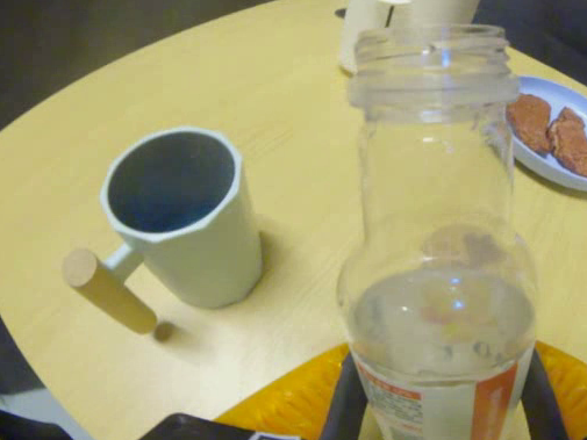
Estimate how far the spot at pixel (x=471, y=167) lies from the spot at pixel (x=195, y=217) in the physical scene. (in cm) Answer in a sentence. The estimated distance from the spot at pixel (x=471, y=167) to the spot at pixel (x=195, y=217) is 25.4cm.
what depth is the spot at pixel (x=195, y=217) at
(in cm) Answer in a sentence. The camera sees the spot at pixel (x=195, y=217) at a depth of 30.2cm.
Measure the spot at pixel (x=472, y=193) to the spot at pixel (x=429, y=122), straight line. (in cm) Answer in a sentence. As the crow flies, the spot at pixel (x=472, y=193) to the spot at pixel (x=429, y=122) is 2.2cm.
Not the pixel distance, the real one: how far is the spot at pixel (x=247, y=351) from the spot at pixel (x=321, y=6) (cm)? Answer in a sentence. In the real scene, the spot at pixel (x=247, y=351) and the spot at pixel (x=321, y=6) are separated by 65.8cm, point to point.
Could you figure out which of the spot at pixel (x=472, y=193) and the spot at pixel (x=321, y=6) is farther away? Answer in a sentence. Out of the spot at pixel (x=472, y=193) and the spot at pixel (x=321, y=6), the one further from the camera is the spot at pixel (x=321, y=6).
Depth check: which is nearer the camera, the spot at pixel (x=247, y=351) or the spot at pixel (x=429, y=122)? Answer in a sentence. Between the spot at pixel (x=247, y=351) and the spot at pixel (x=429, y=122), the one that comes first in depth is the spot at pixel (x=429, y=122).
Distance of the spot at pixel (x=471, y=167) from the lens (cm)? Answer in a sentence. The camera is separated from the spot at pixel (x=471, y=167) by 7.8cm.
